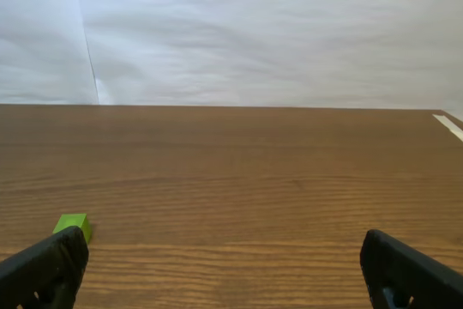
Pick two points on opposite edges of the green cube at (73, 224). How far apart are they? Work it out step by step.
True size ≈ 3.4 cm
Edges: (59, 220), (91, 229)
Apparent size = √((91 - 59)² + (229 - 220)²) = 33 px
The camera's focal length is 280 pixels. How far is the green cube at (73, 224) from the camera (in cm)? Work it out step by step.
Distance from the camera = focal length · true size / apparent size = 280 · 3.4 / 33 = 28.8 cm
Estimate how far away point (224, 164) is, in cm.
45.2
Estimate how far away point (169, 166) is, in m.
0.442
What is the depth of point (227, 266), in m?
0.291
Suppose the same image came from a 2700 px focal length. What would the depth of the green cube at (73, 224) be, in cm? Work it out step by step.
Distance from the camera = focal length · true size / apparent size = 2700 · 3.4 / 33 = 278.2 cm
